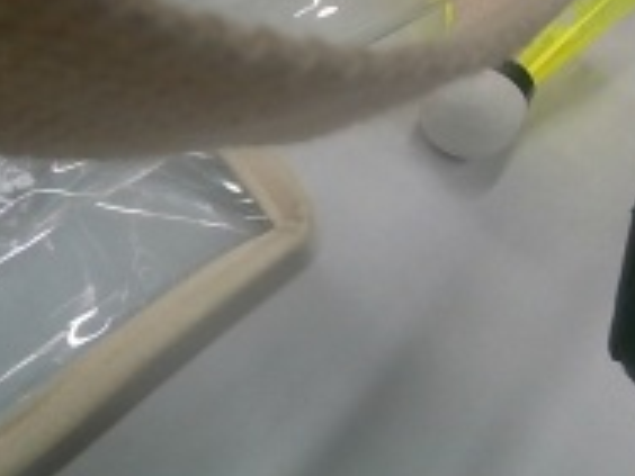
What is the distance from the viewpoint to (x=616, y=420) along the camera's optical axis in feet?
0.580

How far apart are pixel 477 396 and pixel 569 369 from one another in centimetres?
2.6

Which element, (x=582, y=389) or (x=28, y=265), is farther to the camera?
(x=582, y=389)

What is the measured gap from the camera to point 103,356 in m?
0.139

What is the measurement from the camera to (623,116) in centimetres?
23.9

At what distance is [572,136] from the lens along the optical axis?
22.7cm

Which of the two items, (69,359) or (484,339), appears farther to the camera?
(484,339)

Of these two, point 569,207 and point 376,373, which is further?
point 569,207

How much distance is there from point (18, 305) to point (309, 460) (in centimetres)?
6.7

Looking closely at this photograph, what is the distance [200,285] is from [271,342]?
0.020 m

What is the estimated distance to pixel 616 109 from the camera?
240mm

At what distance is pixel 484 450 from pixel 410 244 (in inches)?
2.00

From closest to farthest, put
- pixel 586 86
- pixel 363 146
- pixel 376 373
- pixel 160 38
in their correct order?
pixel 160 38, pixel 376 373, pixel 363 146, pixel 586 86

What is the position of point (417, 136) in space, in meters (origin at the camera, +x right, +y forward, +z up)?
(0.027, 0.210, 0.029)

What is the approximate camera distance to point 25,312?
146mm

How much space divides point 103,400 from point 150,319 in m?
0.018

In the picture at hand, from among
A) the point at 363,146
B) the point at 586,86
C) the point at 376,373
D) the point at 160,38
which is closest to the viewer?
the point at 160,38

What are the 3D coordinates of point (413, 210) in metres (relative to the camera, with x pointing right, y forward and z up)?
(0.024, 0.194, 0.007)

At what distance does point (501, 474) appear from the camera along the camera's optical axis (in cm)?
16.1

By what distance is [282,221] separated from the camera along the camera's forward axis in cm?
17.1

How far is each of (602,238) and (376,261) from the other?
0.217 ft

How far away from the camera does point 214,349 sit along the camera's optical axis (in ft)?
0.514

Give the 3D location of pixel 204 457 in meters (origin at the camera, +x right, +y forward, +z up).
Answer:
(-0.022, 0.144, -0.043)
